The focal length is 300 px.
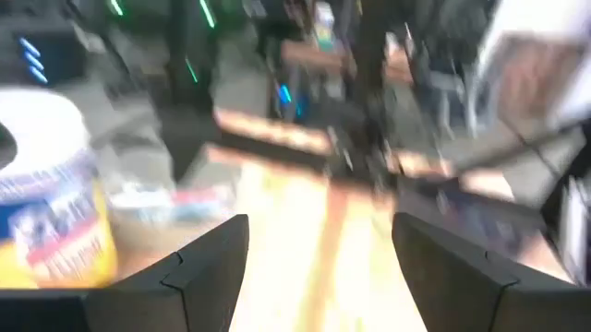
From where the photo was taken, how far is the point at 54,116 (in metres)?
0.25

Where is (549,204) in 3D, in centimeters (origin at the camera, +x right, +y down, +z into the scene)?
(46.1, 6.5, 54.0)

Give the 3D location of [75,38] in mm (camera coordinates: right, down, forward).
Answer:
(-2165, -1275, 2879)

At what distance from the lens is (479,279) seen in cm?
6.4

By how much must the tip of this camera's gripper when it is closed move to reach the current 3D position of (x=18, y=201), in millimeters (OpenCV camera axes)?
(-227, 6, 120)

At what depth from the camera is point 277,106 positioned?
246.3 centimetres

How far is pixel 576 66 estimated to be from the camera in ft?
11.43

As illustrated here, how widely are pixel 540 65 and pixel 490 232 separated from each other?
14.321ft

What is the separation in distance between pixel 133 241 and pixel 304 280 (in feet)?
0.75

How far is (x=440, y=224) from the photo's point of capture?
439mm

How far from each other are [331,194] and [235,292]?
0.50 metres

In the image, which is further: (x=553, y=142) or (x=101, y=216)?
(x=553, y=142)

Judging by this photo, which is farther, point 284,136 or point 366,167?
point 284,136

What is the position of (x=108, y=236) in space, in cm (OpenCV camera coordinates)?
(-21.1, 7.6, 33.1)

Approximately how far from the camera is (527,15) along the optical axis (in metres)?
3.36

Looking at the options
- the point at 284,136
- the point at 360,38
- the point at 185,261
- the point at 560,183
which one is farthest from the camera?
the point at 284,136

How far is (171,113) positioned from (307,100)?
2554 millimetres

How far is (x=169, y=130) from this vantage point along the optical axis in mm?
268

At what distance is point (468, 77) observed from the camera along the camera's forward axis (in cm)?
198.3

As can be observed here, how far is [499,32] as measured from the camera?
3532mm

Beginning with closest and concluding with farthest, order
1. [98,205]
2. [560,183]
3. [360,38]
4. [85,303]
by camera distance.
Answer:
1. [85,303]
2. [98,205]
3. [360,38]
4. [560,183]

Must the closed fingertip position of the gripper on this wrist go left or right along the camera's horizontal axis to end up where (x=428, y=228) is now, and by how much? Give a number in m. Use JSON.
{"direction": "right", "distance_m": 0.029}

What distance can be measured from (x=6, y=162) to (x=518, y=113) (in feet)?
16.20

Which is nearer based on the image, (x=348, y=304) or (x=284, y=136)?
(x=348, y=304)

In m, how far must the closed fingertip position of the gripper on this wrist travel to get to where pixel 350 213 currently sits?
0.44

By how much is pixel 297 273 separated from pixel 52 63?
11.367ft

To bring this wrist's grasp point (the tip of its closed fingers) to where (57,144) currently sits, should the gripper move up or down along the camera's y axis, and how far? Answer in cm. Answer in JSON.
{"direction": "up", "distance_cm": 3.9}
